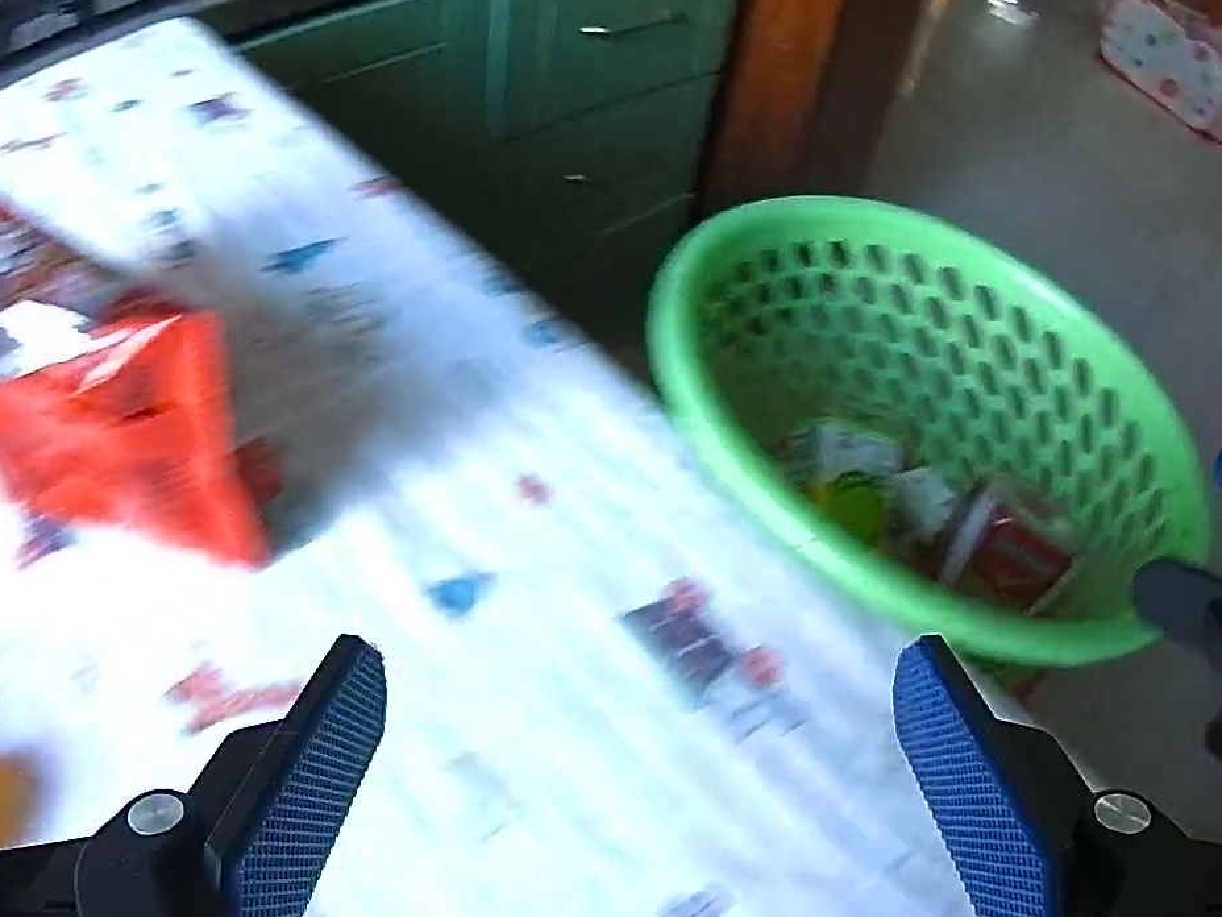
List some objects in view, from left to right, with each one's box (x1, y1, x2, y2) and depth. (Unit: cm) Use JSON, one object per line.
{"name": "green plastic basket", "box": [648, 196, 1211, 667], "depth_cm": 43.5}
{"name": "red snack bag", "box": [939, 485, 1073, 613], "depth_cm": 36.9}

